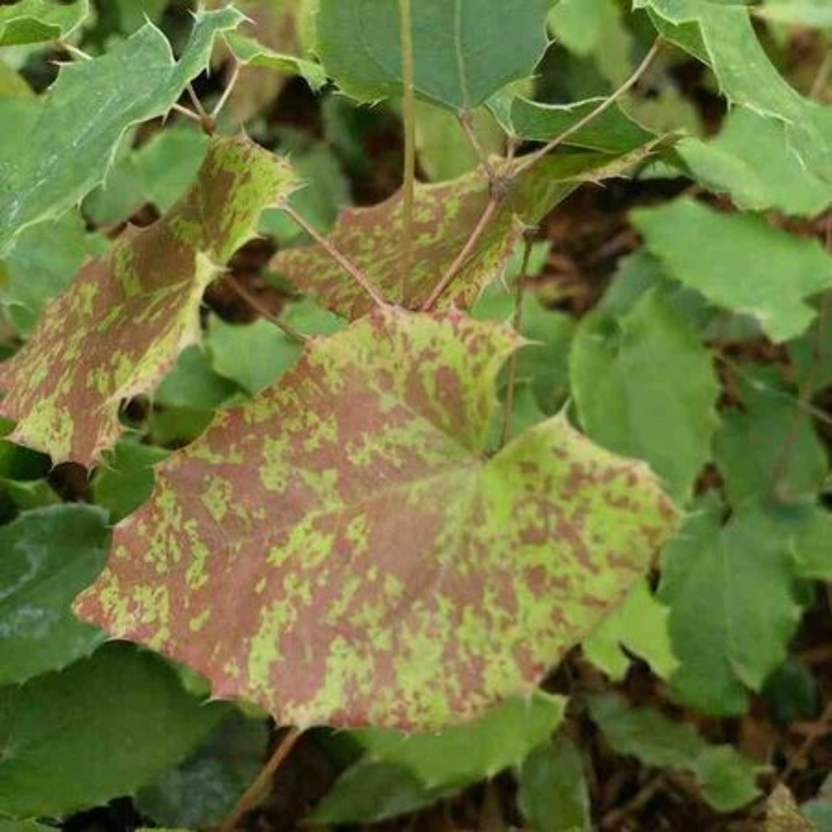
How far is the spot at pixel [374, 232] to the small green leaflet located at [383, 537]? In cm, please. Digits only. Answer: 7.4
what depth is the small green leaflet located at [383, 537] at
In cm, please. Digits only. Answer: 25.8
For this image, determine the depth of the spot at pixel [513, 542]. In cm, please. Digits only. Answer: 25.0
Is it the spot at pixel [374, 232] or the spot at pixel [744, 618] that's closer to the camera? Answer: spot at pixel [374, 232]
i need the depth for the spot at pixel [723, 679]
In cm, please. Digits only. Answer: 38.0
how far is the spot at pixel [723, 679] from the spot at pixel [744, 618] in real life
In cm, please. Digits only. Answer: 1.2
